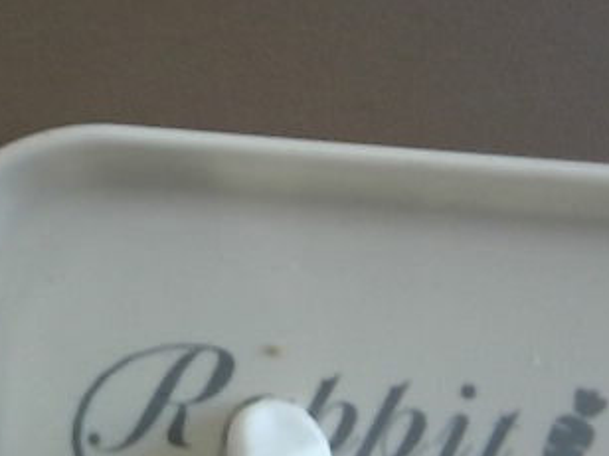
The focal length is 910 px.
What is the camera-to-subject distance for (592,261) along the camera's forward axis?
6.12 inches

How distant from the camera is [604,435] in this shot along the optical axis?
0.158m

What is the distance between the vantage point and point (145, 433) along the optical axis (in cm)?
15.5

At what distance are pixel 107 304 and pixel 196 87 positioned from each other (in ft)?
0.130

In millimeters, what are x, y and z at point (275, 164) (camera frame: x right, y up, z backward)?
(-5, 10, -146)

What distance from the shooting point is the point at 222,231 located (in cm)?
15.2

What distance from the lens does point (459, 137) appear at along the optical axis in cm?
15.5

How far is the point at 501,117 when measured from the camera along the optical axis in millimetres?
155

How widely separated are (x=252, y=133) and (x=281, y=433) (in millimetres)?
49

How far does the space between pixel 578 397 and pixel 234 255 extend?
2.41 inches

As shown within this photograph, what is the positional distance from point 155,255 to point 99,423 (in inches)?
1.19

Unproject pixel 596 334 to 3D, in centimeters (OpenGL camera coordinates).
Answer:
(4.7, -1.7, -15.7)

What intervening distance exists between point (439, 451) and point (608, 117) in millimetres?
62

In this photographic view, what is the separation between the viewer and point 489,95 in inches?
6.10

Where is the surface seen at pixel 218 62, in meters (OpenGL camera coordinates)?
(-0.014, 0.028, -0.152)

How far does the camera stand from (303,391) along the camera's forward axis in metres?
0.155

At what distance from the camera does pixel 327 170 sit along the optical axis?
0.146 metres
